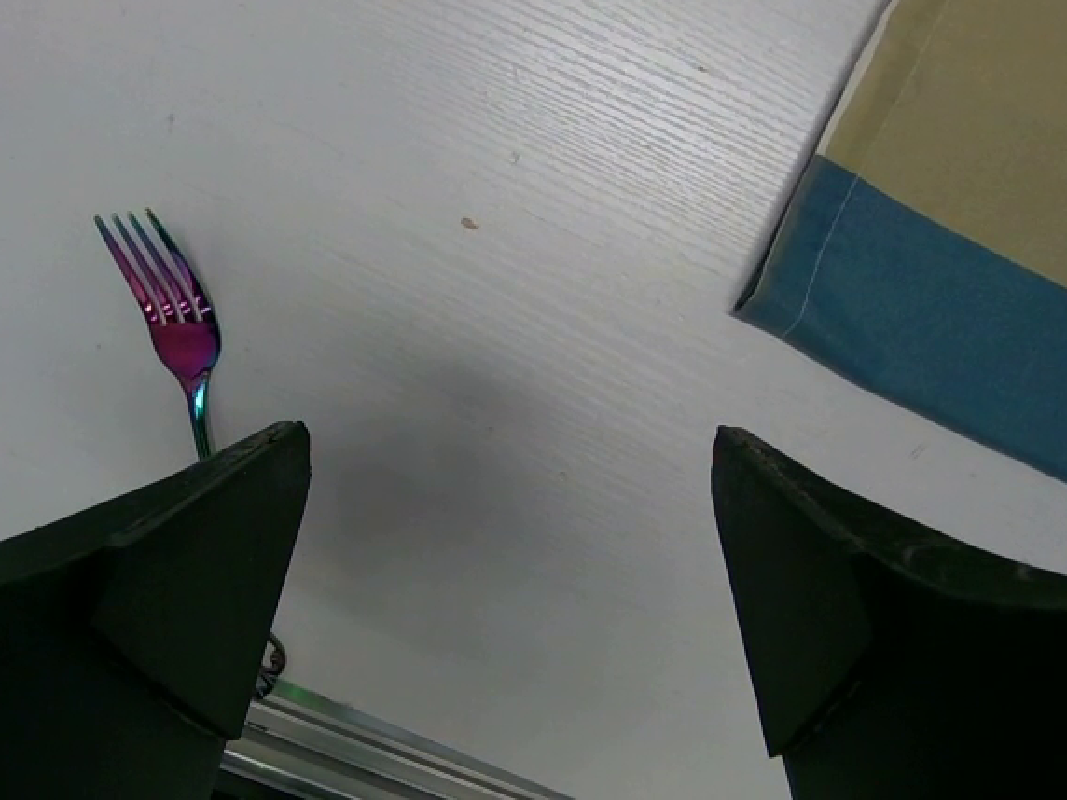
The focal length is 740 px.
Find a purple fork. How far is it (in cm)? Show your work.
Pixel: (180, 325)
Endpoints: (151, 336), (213, 309)
Apparent span = √((213 - 151)² + (336 - 309)²) = 68 px
Real span ≈ 2.6 cm
Distance from the camera = focal length · real span / apparent span = 740 · 2.6 / 68 = 28.3 cm
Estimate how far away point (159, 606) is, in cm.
9.3
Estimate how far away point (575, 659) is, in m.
0.309
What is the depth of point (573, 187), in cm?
27.2
